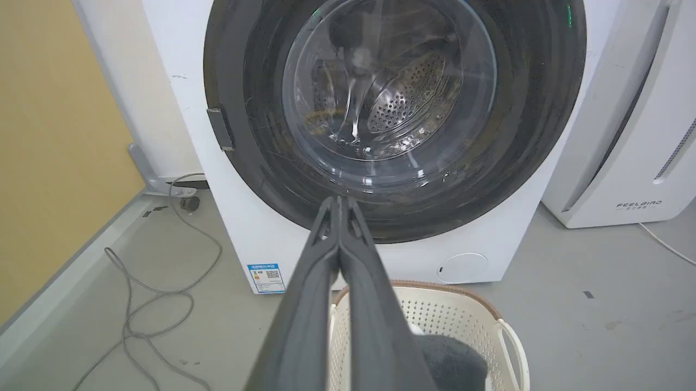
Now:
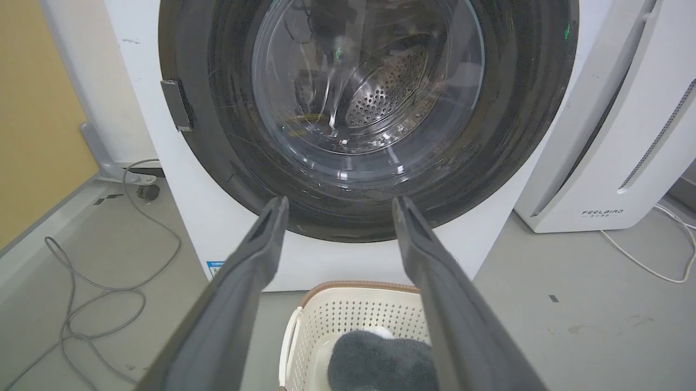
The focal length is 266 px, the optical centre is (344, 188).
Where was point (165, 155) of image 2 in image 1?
[209, 171]
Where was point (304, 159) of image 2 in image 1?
[333, 169]
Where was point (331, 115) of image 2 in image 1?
[354, 123]
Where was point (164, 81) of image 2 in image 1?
[209, 109]
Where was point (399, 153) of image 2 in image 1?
[419, 158]
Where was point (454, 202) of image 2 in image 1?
[477, 202]
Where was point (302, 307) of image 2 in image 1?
[336, 305]
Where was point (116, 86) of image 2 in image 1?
[158, 108]
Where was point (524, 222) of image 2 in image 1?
[556, 218]
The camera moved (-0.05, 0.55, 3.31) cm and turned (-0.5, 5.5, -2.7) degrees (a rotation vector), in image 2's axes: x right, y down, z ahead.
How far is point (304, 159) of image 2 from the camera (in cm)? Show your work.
Same point in image 1: (333, 169)
Lens distortion: small
Corrected for the turn = (333, 169) rotated by (0.5, -5.5, 2.7) degrees = (308, 165)
Parallax in y = 165 - 159 = 6 px, too small to triangulate
Estimated depth ≈ 42.8 cm
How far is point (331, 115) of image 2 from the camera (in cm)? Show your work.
Same point in image 1: (354, 123)
Lens distortion: small
Corrected for the turn = (354, 123) rotated by (0.5, -5.5, 2.7) degrees = (332, 120)
Parallax in y = 120 - 115 = 5 px, too small to triangulate
Estimated depth ≈ 41.7 cm
